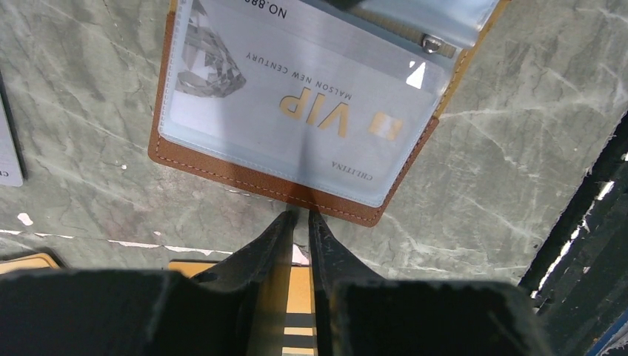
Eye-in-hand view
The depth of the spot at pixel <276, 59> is 11 cm.
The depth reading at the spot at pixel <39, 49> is 11 cm.
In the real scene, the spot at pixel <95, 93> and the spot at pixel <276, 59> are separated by 7 cm, point to point.
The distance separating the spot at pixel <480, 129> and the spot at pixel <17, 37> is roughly 18 cm.
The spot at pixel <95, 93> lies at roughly 12 cm from the camera.
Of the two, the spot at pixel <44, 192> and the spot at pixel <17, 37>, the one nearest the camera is the spot at pixel <17, 37>.
